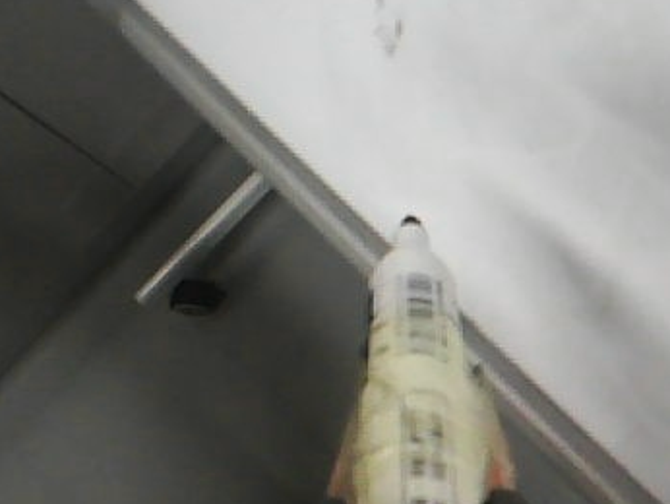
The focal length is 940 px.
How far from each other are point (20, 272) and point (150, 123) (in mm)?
278

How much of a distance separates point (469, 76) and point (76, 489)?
1.253 meters

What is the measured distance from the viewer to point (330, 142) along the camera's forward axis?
31.4cm

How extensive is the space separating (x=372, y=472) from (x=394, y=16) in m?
0.174

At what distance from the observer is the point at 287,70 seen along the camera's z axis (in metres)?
0.315

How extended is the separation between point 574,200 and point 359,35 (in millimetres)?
83

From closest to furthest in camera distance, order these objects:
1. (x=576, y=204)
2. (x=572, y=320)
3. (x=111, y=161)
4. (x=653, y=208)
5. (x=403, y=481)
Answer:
(x=403, y=481) → (x=653, y=208) → (x=576, y=204) → (x=572, y=320) → (x=111, y=161)

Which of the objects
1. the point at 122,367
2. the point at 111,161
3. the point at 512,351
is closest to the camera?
the point at 512,351

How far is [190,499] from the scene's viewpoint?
50.63 inches

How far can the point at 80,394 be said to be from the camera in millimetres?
1409

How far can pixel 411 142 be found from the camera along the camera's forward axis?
0.906ft

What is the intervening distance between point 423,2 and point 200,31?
0.130 meters

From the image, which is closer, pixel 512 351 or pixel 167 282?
pixel 512 351

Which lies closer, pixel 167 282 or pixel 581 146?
pixel 581 146

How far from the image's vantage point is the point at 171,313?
4.514ft

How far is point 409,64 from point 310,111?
0.200 feet

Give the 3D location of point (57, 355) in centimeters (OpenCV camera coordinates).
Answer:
(-40.7, 15.4, 144.1)

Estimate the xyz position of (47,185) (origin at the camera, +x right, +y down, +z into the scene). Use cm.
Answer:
(-36.2, -8.3, 125.7)

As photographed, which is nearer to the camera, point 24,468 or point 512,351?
point 512,351

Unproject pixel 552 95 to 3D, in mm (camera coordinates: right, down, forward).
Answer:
(51, -37, 222)

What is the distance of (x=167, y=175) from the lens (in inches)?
53.12

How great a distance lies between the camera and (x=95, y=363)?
1.411 m

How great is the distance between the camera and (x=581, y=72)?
0.691ft
